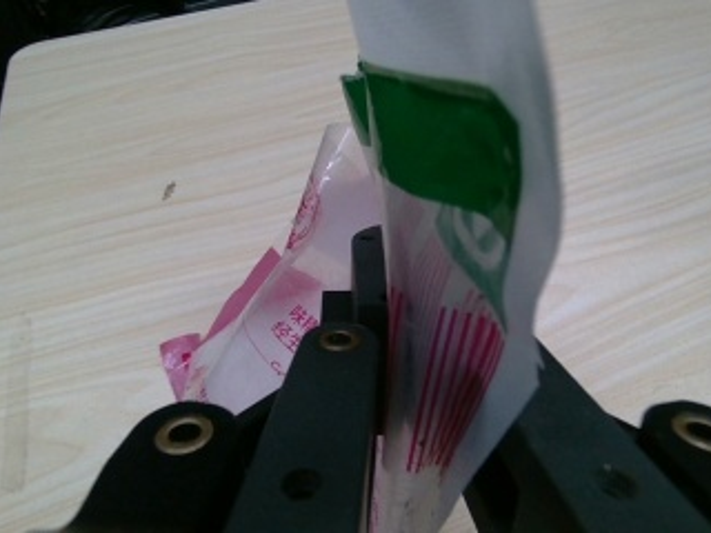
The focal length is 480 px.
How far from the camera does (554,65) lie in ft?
1.178

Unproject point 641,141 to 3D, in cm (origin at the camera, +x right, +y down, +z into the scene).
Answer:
(18.5, -8.1, 30.8)

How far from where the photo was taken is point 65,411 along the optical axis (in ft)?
0.708

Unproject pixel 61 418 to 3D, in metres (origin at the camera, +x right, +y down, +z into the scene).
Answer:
(-0.131, 0.068, 0.214)

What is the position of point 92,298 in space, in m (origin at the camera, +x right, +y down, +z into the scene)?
(-0.137, 0.017, 0.251)

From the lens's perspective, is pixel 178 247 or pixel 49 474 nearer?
pixel 49 474

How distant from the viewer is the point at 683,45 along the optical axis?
0.371 m

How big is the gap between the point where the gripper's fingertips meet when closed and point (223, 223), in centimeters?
19.0

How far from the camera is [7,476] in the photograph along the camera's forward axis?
20.1 cm

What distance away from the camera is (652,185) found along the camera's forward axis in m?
0.285

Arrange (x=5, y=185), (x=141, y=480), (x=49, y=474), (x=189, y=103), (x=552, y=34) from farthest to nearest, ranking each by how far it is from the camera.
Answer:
(x=552, y=34) → (x=189, y=103) → (x=5, y=185) → (x=49, y=474) → (x=141, y=480)

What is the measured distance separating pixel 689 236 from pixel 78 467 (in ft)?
1.057

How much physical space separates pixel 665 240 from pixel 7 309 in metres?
0.351

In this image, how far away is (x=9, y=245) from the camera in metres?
0.274

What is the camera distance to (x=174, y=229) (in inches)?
10.89

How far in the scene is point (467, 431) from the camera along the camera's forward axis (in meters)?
0.064

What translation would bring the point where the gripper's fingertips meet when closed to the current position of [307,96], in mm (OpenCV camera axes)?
(-40, -118, 239)

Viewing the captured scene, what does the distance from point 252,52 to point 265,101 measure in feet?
0.220

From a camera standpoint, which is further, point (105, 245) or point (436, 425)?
point (105, 245)

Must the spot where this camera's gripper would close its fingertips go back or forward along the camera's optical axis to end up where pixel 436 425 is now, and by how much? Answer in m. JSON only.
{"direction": "back", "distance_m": 0.038}

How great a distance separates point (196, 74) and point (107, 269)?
0.182 m

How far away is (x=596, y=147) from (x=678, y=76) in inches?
4.39

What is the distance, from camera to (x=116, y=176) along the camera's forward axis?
0.303 meters

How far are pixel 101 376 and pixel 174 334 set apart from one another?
3.7 centimetres

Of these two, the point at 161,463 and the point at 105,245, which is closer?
the point at 161,463

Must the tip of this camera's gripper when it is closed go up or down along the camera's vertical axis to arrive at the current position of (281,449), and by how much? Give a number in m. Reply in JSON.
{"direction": "down", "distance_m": 0.026}

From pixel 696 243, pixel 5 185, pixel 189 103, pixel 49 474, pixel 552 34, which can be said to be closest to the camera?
pixel 49 474
